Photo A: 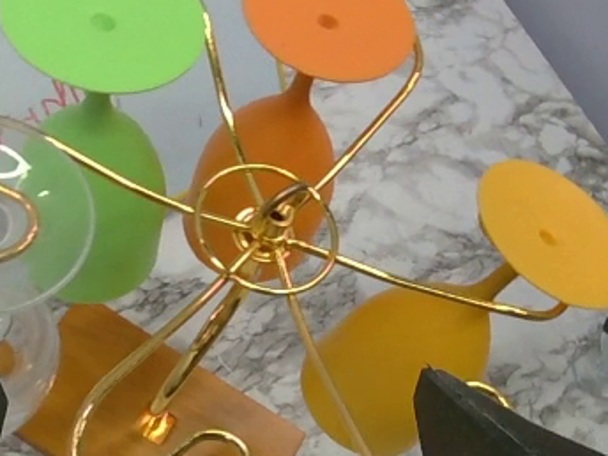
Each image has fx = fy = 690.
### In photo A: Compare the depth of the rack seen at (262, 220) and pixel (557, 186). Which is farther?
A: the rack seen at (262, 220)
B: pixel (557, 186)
B

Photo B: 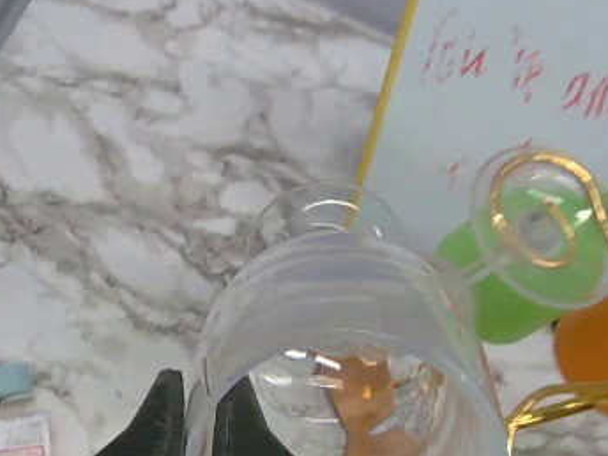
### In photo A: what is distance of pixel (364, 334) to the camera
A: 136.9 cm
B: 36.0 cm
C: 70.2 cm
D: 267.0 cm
B

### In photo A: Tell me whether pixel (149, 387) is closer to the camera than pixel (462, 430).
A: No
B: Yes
A

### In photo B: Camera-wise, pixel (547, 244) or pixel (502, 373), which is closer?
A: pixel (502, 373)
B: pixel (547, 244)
B

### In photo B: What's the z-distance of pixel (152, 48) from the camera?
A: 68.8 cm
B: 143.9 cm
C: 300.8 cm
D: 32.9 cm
A

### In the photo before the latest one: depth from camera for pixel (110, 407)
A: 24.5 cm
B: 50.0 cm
B

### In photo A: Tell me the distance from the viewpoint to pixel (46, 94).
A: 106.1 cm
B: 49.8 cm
B

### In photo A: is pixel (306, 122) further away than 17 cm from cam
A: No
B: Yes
B

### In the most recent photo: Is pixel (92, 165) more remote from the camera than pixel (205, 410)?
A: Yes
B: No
A

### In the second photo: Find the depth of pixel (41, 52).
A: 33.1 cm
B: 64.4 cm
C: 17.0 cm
B

